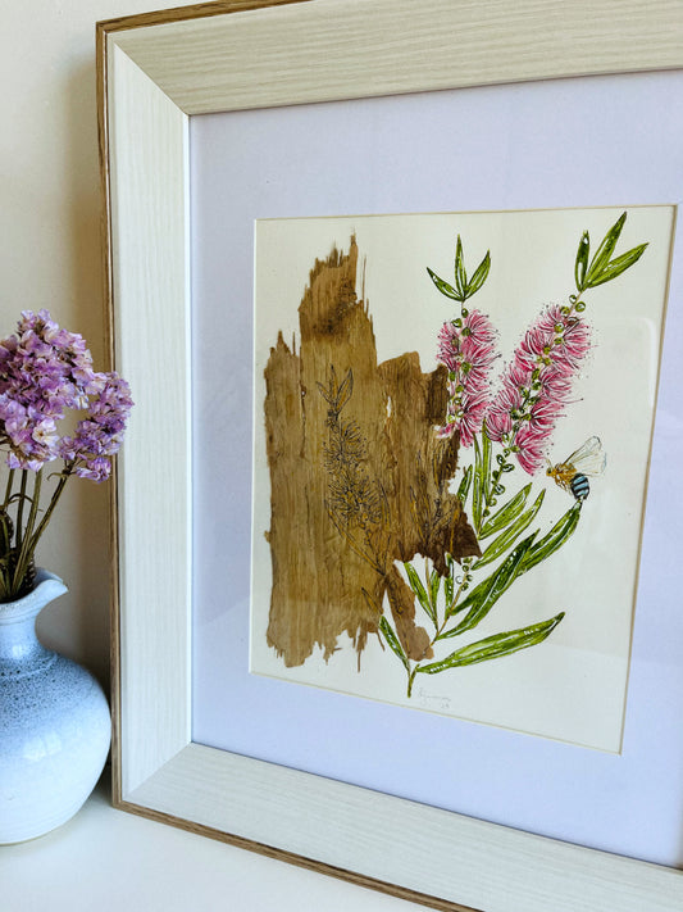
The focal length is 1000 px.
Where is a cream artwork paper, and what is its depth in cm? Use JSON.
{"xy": [458, 457], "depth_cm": 46.6}
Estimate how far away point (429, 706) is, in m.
0.486
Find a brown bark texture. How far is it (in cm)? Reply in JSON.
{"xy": [353, 476], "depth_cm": 48.8}
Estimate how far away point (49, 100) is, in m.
0.541
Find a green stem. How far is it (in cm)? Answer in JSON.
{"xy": [26, 534], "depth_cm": 50.1}
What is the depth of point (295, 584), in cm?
50.8
